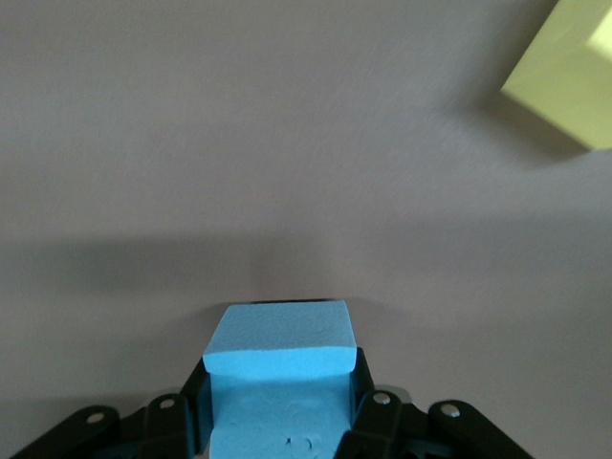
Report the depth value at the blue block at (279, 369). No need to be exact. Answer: 0.13 meters
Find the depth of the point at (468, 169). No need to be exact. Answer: 0.20 meters
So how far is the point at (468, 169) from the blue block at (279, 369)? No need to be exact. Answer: 0.14 meters
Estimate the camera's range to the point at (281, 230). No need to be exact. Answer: 0.20 meters
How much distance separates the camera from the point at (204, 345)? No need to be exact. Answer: 0.21 meters
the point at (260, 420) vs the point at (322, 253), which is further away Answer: The point at (322, 253)
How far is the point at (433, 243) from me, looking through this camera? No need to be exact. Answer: 0.20 meters
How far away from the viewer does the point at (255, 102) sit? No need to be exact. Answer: 0.19 meters
